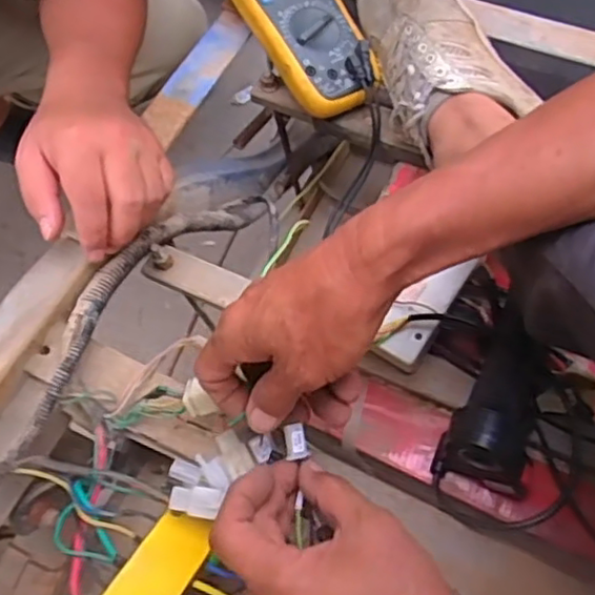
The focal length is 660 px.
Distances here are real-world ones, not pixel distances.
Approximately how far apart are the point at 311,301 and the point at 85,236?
213mm

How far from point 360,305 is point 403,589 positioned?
0.468ft

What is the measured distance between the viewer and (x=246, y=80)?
3.526 feet

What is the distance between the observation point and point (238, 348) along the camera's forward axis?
0.369 meters

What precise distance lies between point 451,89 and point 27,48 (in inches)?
20.08

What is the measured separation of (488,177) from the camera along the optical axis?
30.0 cm

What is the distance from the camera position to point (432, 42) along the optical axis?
487 millimetres

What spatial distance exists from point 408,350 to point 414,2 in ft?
0.940

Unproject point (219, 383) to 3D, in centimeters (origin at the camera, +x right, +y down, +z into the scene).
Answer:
(-4.4, 4.8, 40.6)

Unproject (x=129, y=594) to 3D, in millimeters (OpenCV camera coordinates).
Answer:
(-92, 166, 415)

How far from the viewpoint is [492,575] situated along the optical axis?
40.3 cm

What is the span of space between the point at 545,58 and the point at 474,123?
0.153 m

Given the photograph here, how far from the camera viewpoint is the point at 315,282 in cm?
33.8

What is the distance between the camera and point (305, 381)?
357 millimetres

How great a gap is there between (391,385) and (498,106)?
0.715 ft

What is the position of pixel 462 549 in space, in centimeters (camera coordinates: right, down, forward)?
(10.1, 14.9, 41.0)

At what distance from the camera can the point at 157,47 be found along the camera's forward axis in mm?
740

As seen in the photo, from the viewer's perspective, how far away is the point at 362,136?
0.568 metres
